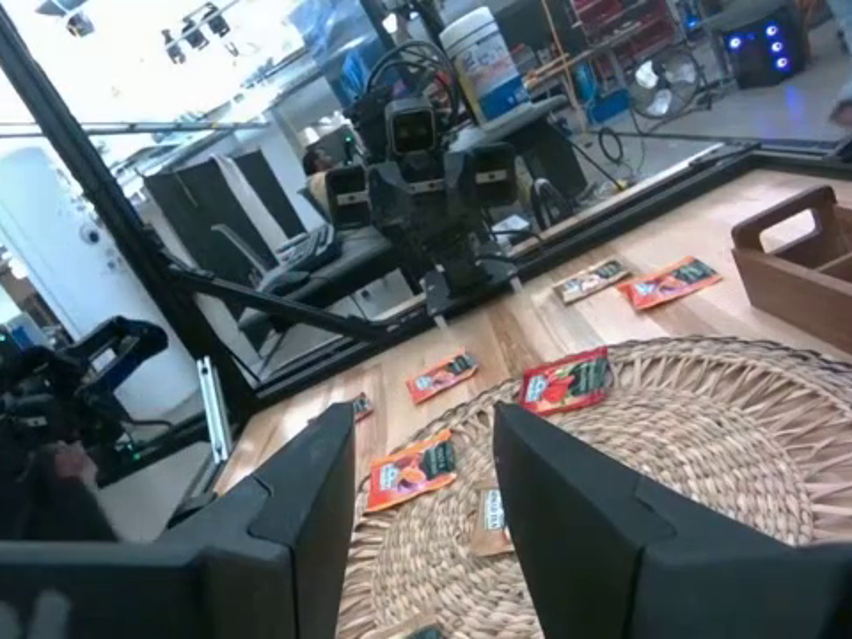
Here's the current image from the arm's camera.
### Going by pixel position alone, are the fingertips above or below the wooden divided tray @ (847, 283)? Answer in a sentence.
In the photo, the fingertips are below the wooden divided tray @ (847, 283).

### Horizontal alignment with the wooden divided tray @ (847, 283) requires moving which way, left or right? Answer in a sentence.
From the hand's current position, the wooden divided tray @ (847, 283) is to the right.

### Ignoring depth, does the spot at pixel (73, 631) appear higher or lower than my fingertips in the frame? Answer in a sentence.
The spot at pixel (73, 631) is lower in the frame.

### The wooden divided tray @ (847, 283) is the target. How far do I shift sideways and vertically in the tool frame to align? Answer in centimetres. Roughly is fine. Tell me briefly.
Shift 26 centimetres to the right and 4 centimetres down.

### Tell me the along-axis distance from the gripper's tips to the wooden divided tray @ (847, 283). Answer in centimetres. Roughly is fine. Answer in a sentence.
The approach-axis offset between the TCP and the wooden divided tray @ (847, 283) is 22 centimetres.

